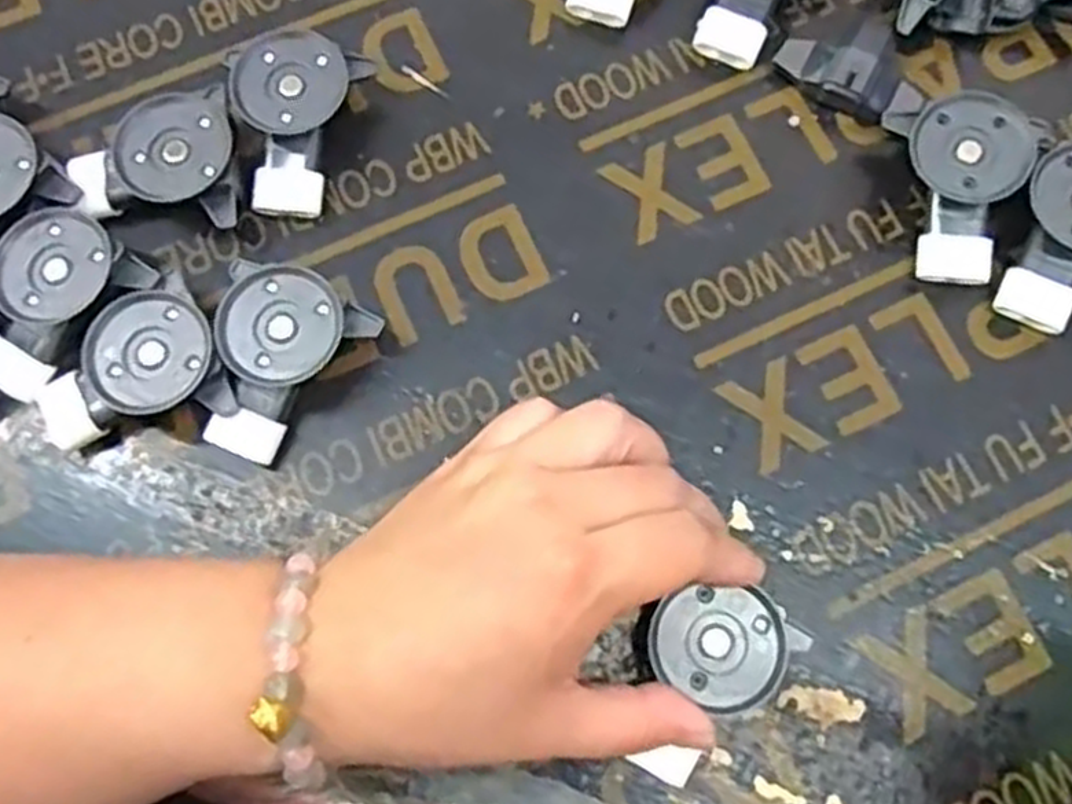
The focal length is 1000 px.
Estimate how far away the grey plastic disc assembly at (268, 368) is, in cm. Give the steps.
Edge pixels: (320, 275), (206, 442)
True size ≈ 7.2 cm
Size in pixels = √((320 − 206)² + (442 − 275)²) = 202 px
Depth = focal length × true size ÷ size in pixels = 1000 × 7.2 ÷ 202 = 35.6 cm
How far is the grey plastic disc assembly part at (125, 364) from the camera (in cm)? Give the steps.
Edge pixels: (36, 401), (210, 324)
True size ≈ 6.7 cm
Size in pixels = √((210 − 36)² + (401 − 324)²) = 190 px
Depth = focal length × true size ÷ size in pixels = 1000 × 6.7 ÷ 190 = 35.3 cm
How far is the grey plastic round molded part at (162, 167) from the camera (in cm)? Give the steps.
Edge pixels: (66, 162), (233, 162)
True size ≈ 6.4 cm
Size in pixels = 233 − 66 = 167 px
Depth = focal length × true size ÷ size in pixels = 1000 × 6.4 ÷ 167 = 38.3 cm
